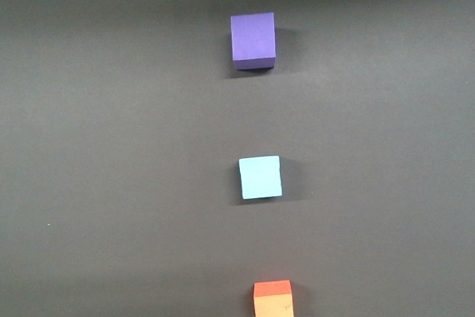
### Can you estimate how wide the light blue block at (259,172) actually is?
about 5.8 centimetres

### Jaw opening for the purple block at (252,29)?
about 6.0 centimetres

